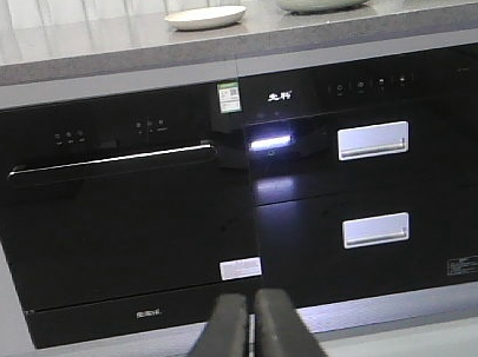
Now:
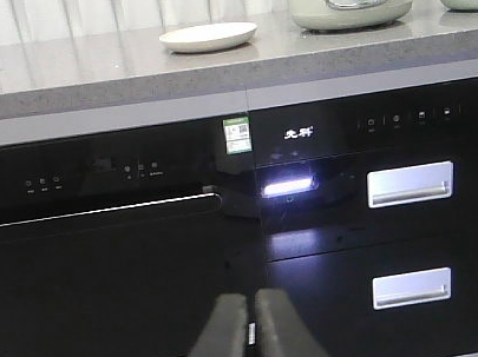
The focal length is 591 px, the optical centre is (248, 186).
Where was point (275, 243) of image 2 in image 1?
[261, 190]
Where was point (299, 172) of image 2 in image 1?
[280, 129]
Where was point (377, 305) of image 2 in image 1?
[347, 245]
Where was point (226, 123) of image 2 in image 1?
[219, 87]
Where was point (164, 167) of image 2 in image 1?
[169, 124]
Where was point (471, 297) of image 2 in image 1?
[427, 239]
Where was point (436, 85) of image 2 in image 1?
[393, 56]
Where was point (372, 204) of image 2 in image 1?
[341, 157]
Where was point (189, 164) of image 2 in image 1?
[189, 121]
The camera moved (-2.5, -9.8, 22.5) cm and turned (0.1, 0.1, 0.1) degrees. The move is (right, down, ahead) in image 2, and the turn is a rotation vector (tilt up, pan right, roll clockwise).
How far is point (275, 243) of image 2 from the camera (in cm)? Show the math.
Match in image 1: (261, 190)
Lens distortion: small
With the camera's turn undone = (261, 190) rotated by (-0.1, -0.1, -0.1) degrees = (260, 191)
Shift in y = 191 - 243 = -52 px
Pixels from centre = 191 - 186 = 5 px
Depth = (focal length · move down - pixels from centre · move ahead) / shift = (591 · (-9.8) - 5 · 22.5) / (-52) = (-5791.8 - 112.5) / (-52) = -5904.3 / (-52) = 113.5 cm
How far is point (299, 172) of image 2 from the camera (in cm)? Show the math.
Match in image 1: (280, 129)
Lens distortion: small
With the camera's turn undone = (280, 129) rotated by (-0.1, -0.1, -0.1) degrees = (279, 130)
Shift in y = 130 - 172 = -42 px
Pixels from centre = 130 - 186 = -56 px
Depth = (focal length · move down - pixels from centre · move ahead) / shift = (591 · (-9.8) - (-56) · 22.5) / (-42) = (-5791.8 - (-1260)) / (-42) = -4531.8 / (-42) = 107.9 cm
